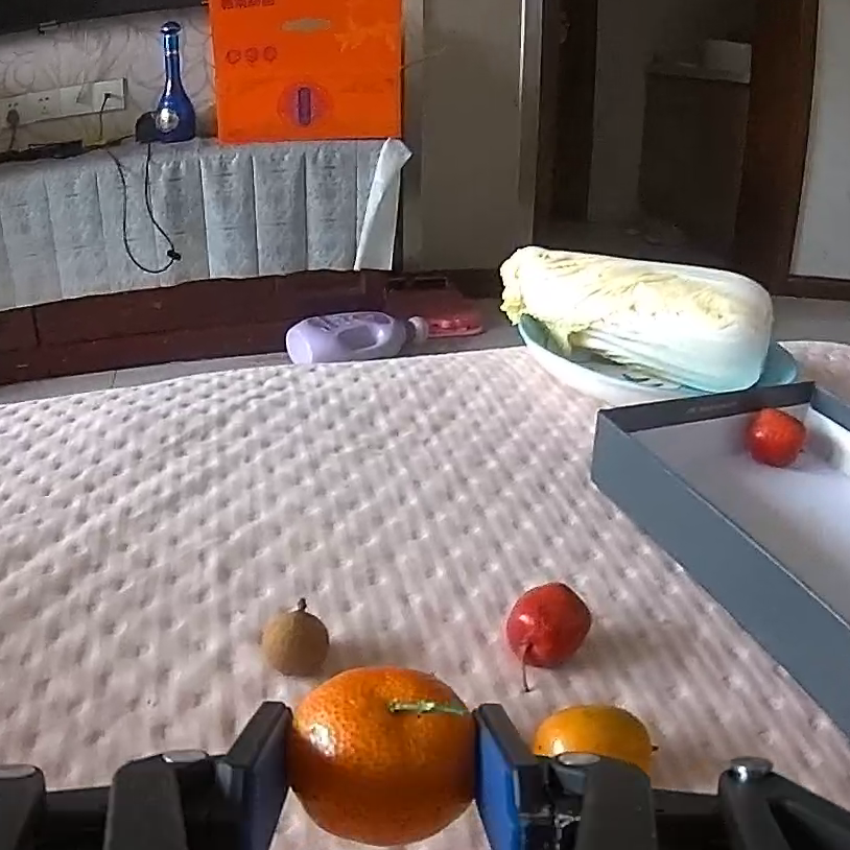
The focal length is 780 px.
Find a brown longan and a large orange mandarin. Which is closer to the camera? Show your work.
Brown longan: at (293, 640), depth ≈ 28.7 cm
Large orange mandarin: at (382, 755), depth ≈ 13.7 cm
Depths: 13.7 < 28.7
Closer: large orange mandarin
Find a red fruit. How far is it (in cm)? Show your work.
Position in the image: (549, 624)
Endpoints: (510, 651), (583, 600)
Size in the image = √((583 − 510)² + (651 − 600)²) = 89 px
True size ≈ 3.4 cm
Distance = focal length × true size / size in the image = 780 × 3.4 / 89 = 29.8 cm
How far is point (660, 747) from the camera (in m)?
0.262
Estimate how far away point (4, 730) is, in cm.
26.5
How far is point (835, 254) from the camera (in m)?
2.397
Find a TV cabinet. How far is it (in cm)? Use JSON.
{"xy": [145, 230], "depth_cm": 158.5}
